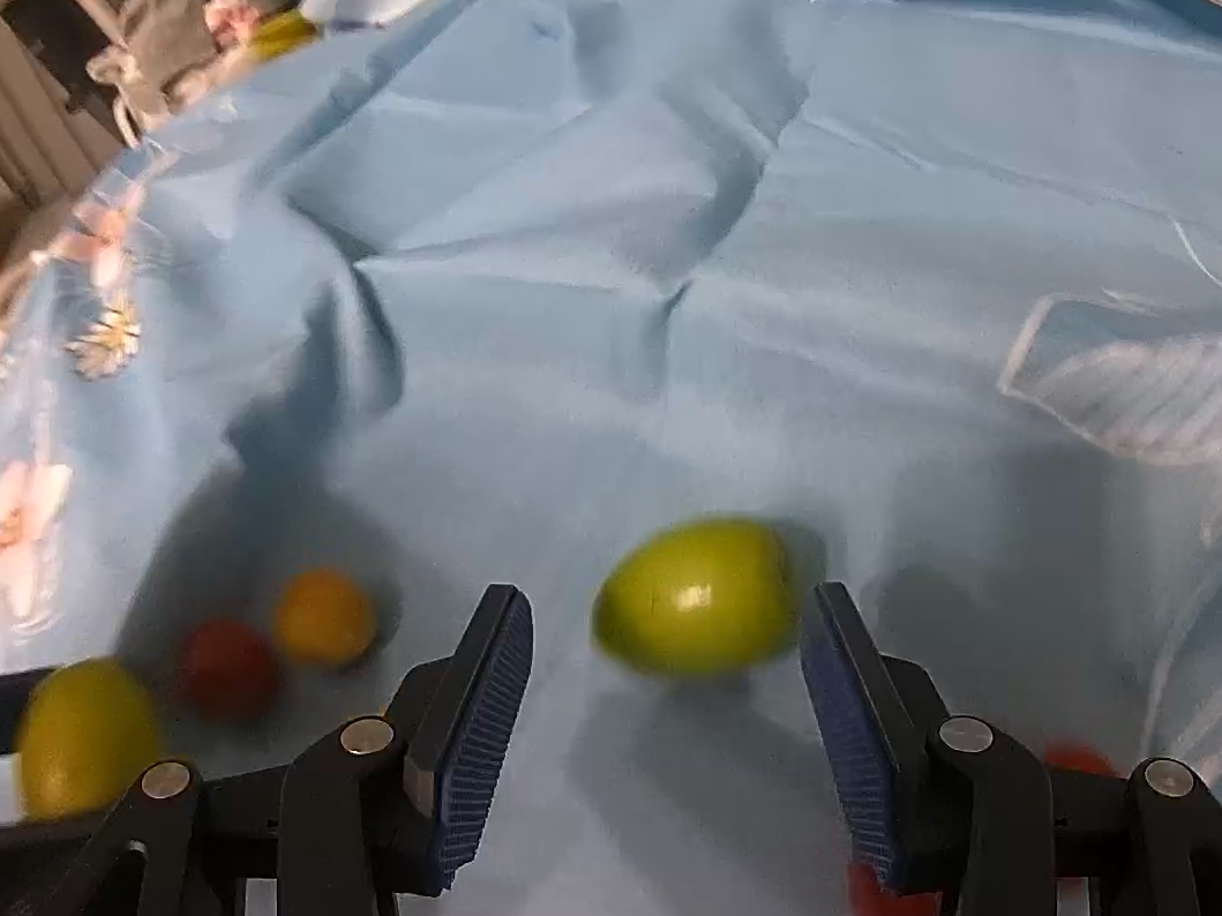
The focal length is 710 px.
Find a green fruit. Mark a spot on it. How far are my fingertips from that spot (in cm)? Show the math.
Where the fingertips would meet: at (677, 614), depth: about 12.9 cm
Green fruit: at (697, 598), depth: about 13.1 cm
Forward = object depth - fingertip depth = 13.1 - 12.9 = 0.2 cm
Right of the fingertips: about 0.4 cm
Down from the fingertips: about -0.3 cm
Total distance = sqrt(forward^2 + right^2 + down^2) = sqrt(0.2^2 + 0.4^2 + (-0.3)^2) = 0.5 cm
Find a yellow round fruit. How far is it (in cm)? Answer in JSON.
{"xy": [325, 614], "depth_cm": 15.1}
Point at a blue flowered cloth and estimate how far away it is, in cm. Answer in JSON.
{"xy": [780, 177], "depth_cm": 22.5}
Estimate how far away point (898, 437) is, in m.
0.163
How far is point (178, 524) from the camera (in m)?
0.158
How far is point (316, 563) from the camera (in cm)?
17.9
